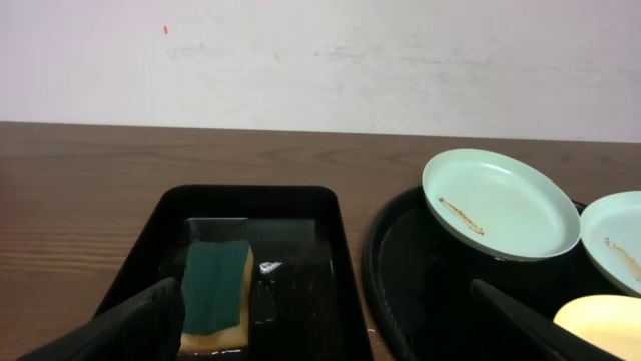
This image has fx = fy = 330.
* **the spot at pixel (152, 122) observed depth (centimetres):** 59.1
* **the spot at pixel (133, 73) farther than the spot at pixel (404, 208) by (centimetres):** 13.2
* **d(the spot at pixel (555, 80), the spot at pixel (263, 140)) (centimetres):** 54.6
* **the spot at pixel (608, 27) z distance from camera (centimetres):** 55.4
